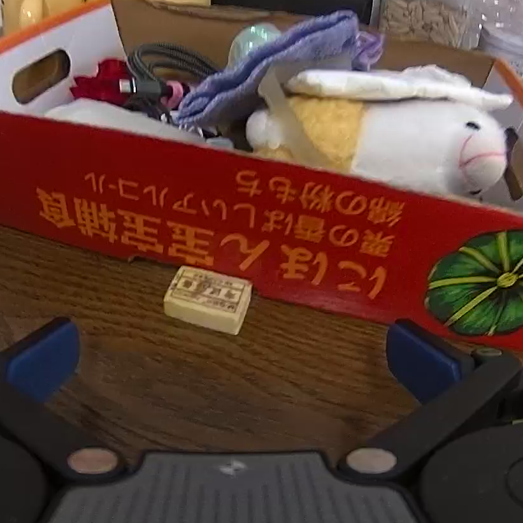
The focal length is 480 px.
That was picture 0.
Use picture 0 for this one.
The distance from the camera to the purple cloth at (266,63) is 193 mm.
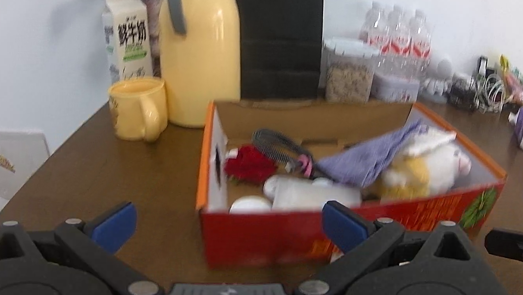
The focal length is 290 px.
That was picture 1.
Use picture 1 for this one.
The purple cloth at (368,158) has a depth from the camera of 268 mm.
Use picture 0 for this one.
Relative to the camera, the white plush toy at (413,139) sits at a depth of 184 mm.
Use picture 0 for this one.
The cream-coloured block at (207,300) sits 185 mm from the camera.
